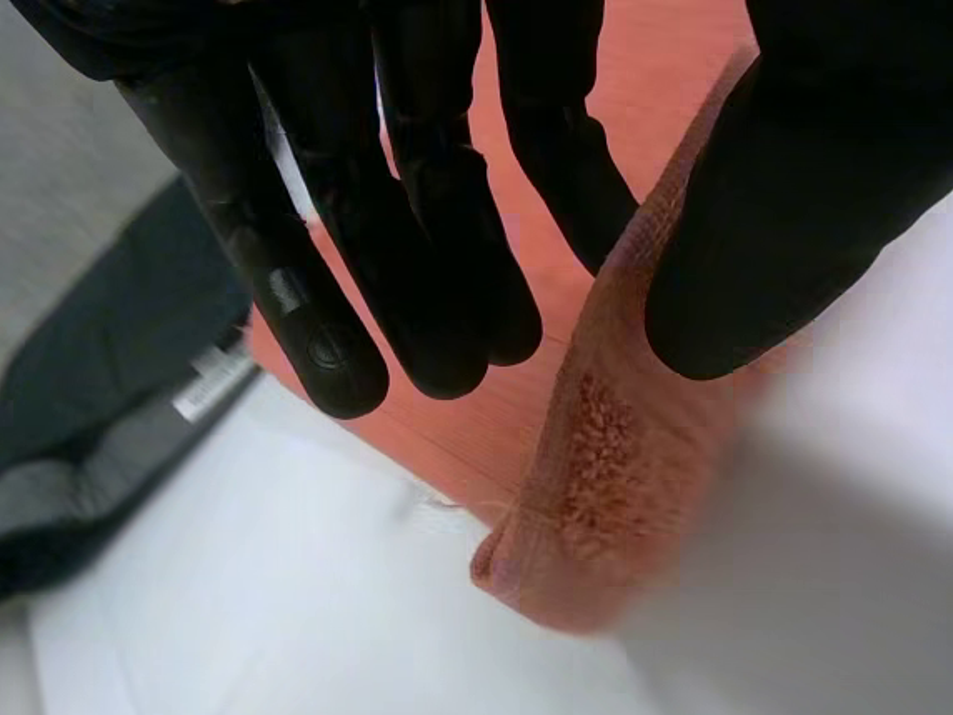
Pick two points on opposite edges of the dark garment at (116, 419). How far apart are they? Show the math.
Actual size ≈ 12.4 cm
Opposite edges: (27, 342), (172, 467)
Size in pixels = sqrt((172 - 27)^2 + (467 - 342)^2) = 191 px
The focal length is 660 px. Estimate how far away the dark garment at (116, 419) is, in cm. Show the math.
Depth = focal length * actual size / size in pixels = 660 * 12.4 / 191 = 42.8 cm
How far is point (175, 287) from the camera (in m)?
0.414
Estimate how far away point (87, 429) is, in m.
0.397
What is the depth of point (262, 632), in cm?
31.7
